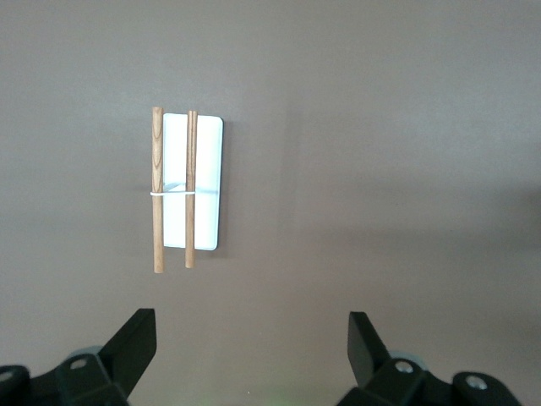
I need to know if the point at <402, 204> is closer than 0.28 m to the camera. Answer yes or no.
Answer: no
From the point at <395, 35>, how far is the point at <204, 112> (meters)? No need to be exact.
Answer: 0.34
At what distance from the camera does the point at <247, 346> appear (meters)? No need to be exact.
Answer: 0.64
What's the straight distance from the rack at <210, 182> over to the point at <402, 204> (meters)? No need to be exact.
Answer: 0.35
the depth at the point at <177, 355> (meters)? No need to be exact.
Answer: 0.65
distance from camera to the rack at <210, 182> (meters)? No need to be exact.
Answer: 0.58
